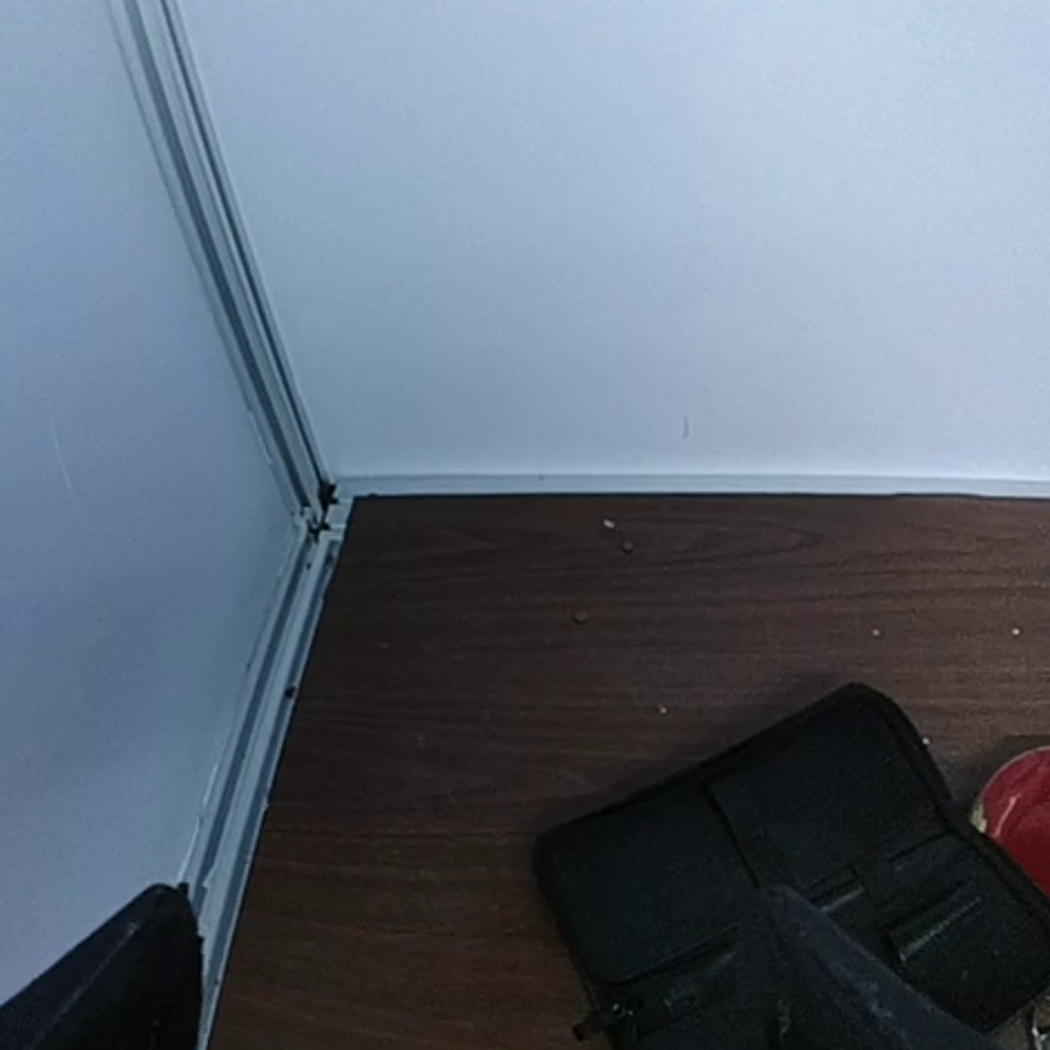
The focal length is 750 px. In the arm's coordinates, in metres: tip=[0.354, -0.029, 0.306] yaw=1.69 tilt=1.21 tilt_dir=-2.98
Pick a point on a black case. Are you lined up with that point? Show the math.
Black case: at (832, 805)
Where the gripper would land if it went straight down: below the picture
Offset right in the picture ≈ 0.163 m
Offset up in the picture ≈ 0.125 m
Picture right, in the arm's axes = (cos(yaw), sin(yaw)) = (cos(1.69), sin(1.69)) = (-0.119, 0.993)
Picture up, in the arm's axes = (-sin(yaw), cos(yaw)) = (-0.993, -0.119)
Move = offset right · picture right + offset up · picture up = 0.163 · (-0.119, 0.993) + 0.125 · (-0.993, -0.119) = (-0.144, 0.147) m
New position = tip + move = (0.354, -0.029) + (-0.144, 0.147) = (0.210, 0.118) m
Distance to move = √((-0.144)² + 0.147²) = 0.206 m
Lined up (within 0.02 m)? 0.206 ≥ 0.02, so no
